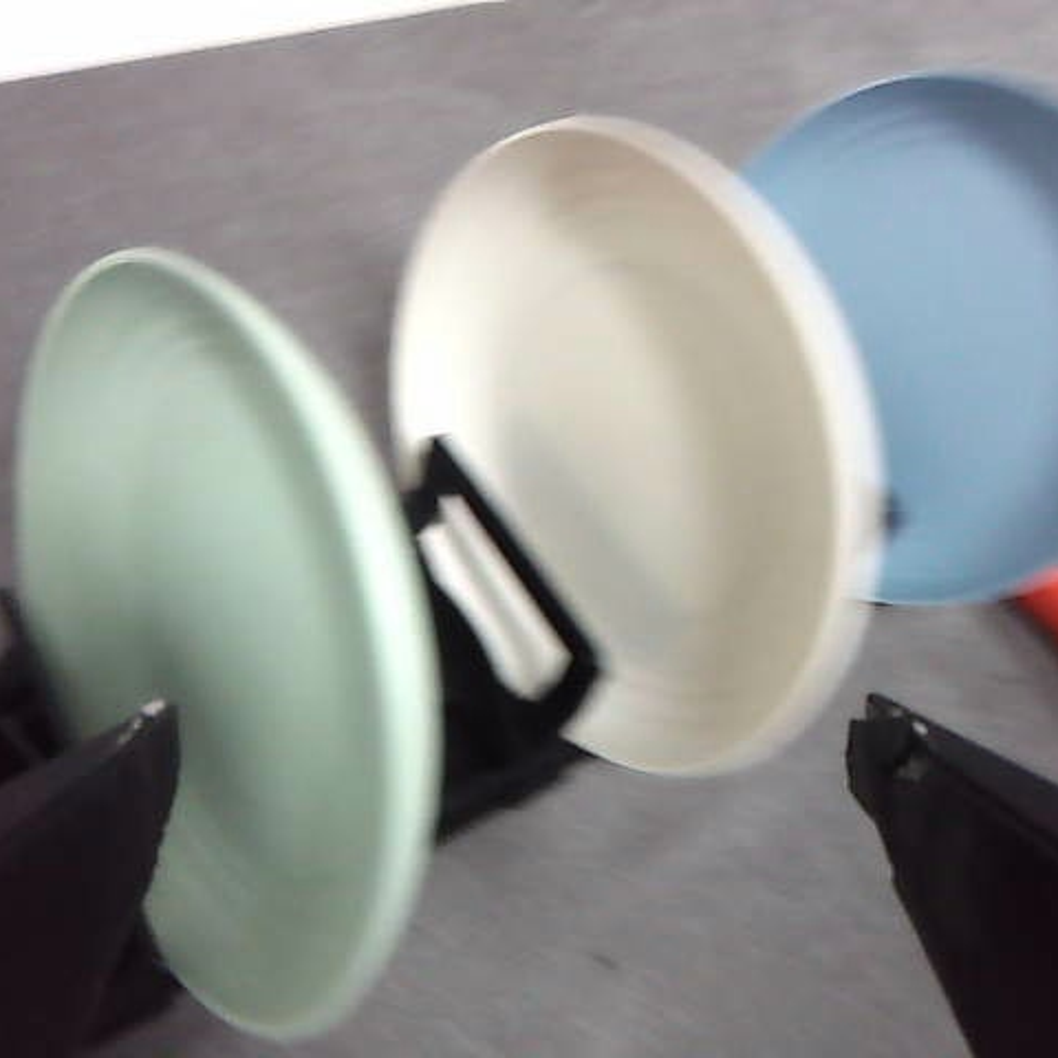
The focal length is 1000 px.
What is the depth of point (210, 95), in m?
0.57
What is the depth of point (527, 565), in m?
0.33
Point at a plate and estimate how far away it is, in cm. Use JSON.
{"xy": [219, 560], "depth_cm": 27.3}
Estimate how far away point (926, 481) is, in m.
0.40
